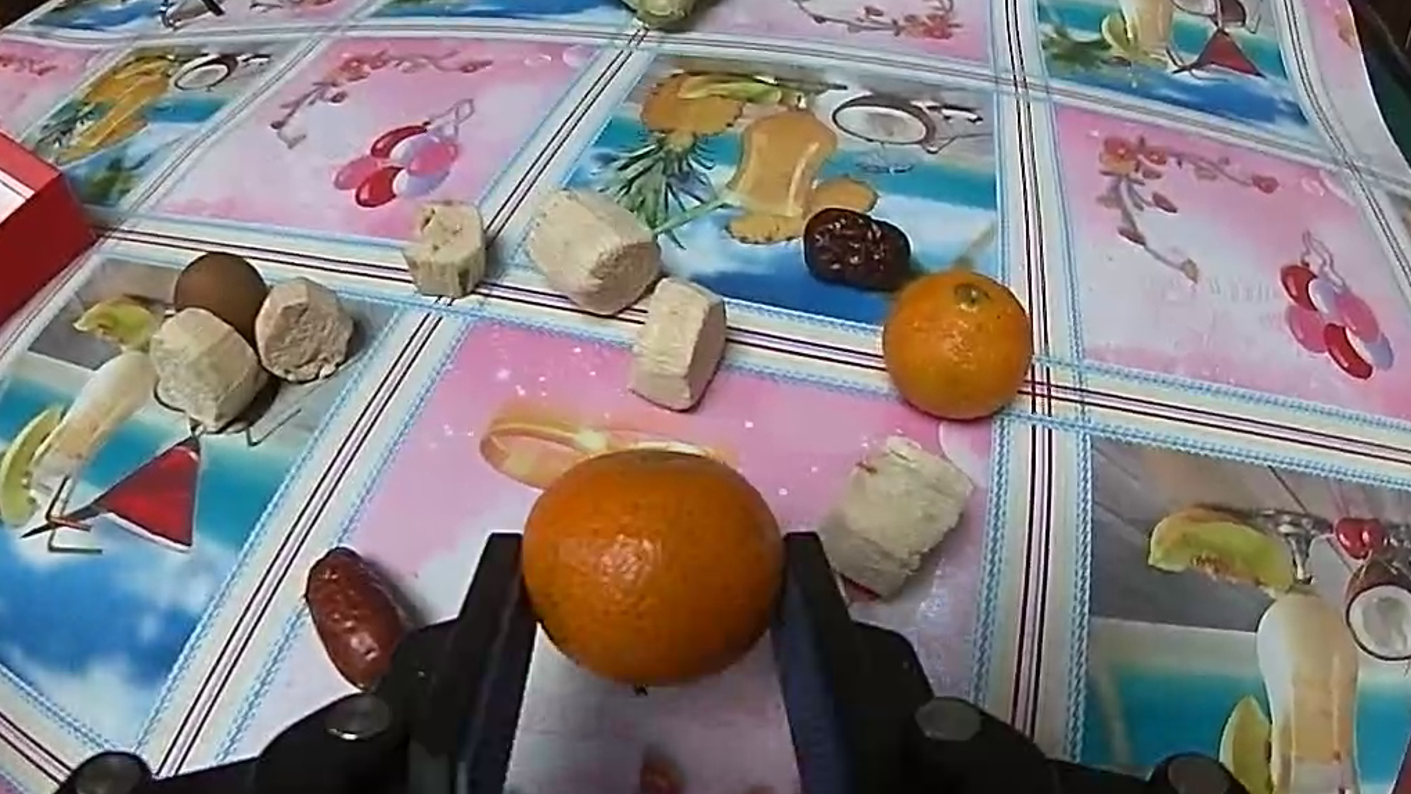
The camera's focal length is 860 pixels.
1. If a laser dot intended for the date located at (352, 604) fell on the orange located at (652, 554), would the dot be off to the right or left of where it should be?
Right
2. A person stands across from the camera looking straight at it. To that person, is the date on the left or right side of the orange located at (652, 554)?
Right
